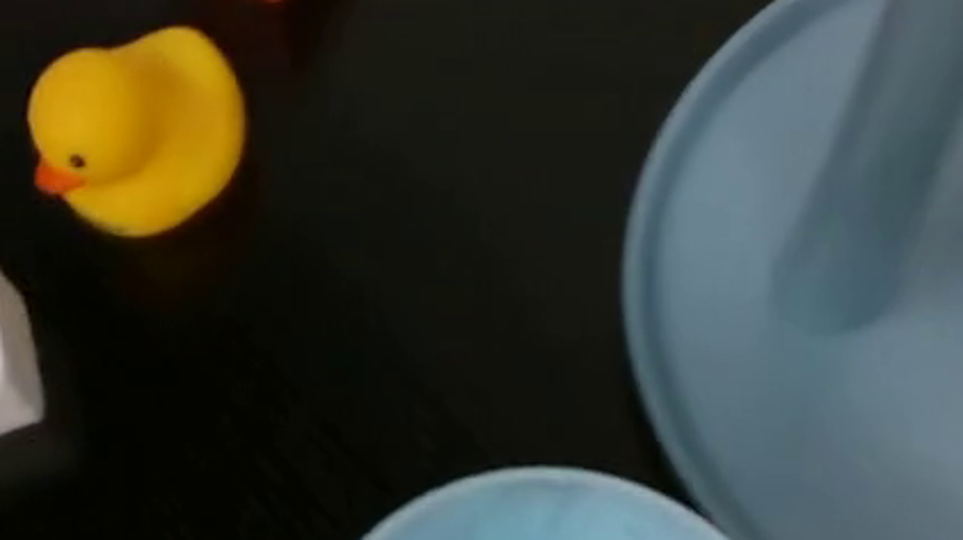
Check whether the width of the yellow duck at x=138, y=124 is under 4 centimetres.
no
